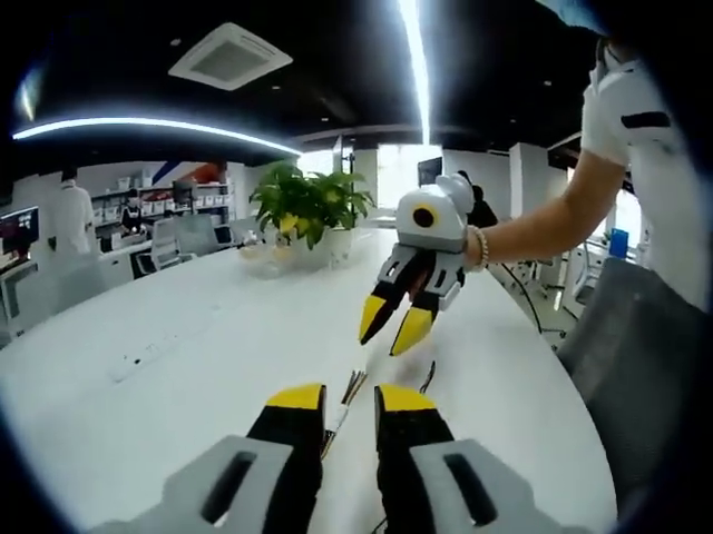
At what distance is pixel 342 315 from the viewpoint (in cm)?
40.1

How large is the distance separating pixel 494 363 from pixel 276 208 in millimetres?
619

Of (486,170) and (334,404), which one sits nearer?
(334,404)

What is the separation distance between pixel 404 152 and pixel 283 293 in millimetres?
5537

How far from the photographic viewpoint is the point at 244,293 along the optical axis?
506mm

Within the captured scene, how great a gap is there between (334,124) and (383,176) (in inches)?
68.71

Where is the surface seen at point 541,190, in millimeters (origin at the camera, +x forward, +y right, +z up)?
(3420, 3853, 1760)

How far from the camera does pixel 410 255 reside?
0.840 feet

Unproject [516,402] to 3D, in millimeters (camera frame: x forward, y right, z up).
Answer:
(179, 173, -134)

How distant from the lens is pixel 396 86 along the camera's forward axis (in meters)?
2.66

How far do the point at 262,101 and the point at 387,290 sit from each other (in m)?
4.14

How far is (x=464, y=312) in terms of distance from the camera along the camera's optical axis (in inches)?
15.75

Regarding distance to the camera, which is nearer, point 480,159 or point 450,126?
point 450,126

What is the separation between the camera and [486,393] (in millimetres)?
203

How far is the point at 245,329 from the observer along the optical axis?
346 mm

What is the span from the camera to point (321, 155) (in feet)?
17.68

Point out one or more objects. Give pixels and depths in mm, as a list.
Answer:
- white table (167, 345): 275 mm

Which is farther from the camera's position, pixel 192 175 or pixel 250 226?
pixel 192 175
